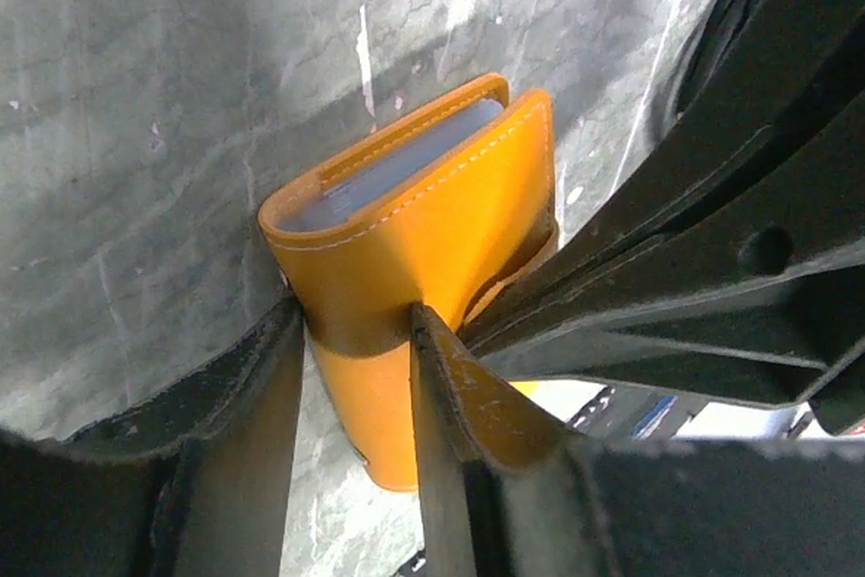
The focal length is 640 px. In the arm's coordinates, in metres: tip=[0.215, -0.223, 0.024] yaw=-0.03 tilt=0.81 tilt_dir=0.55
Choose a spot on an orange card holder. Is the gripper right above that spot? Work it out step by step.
Orange card holder: pixel (425, 222)
Where the gripper would land: (358, 314)
Gap right in the image ≈ 0.010 m
Gap up in the image ≈ 0.025 m
Image right, in the arm's axes = (cos(yaw), sin(yaw)) = (cos(-0.03), sin(-0.03)) = (1.000, -0.030)
Image up, in the arm's axes = (-sin(yaw), cos(yaw)) = (0.030, 1.000)
Move = gap right * image right + gap up * image up = 0.010 * (1.000, -0.030) + 0.025 * (0.030, 1.000) = (0.011, 0.025) m
Goal = tip + move = (0.215, -0.223) + (0.011, 0.025) = (0.226, -0.198) m
Length of the move = sqrt(0.011^2 + 0.025^2) = 0.027 m
Lined up (within 0.02 m)? 0.027 >= 0.02, so no
